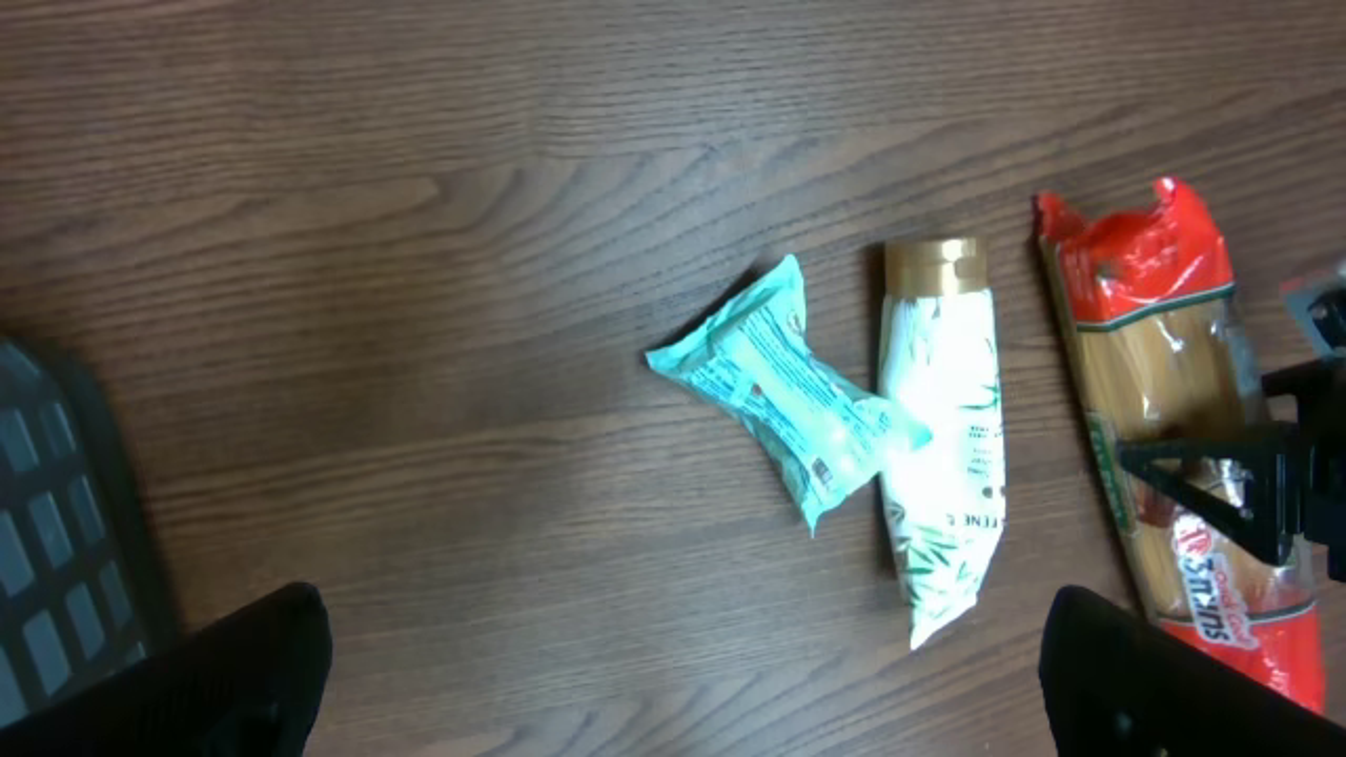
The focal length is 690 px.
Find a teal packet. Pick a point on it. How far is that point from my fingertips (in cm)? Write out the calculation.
Where the fingertips would meet: at (668, 622), depth ≈ 9.5 cm
Teal packet: at (829, 430), depth ≈ 32.9 cm
Forward = object depth - fingertip depth = 32.9 - 9.5 = 23.4 cm
Right of the fingertips ≈ 7.5 cm
Down from the fingertips ≈ -1.0 cm
Distance = √(forward² + right² + down²) = √(23.4² + 7.5² + (-1.0)²) = 24.6 cm
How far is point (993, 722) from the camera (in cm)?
41.2
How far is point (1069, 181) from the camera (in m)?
0.366
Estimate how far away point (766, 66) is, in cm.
33.4
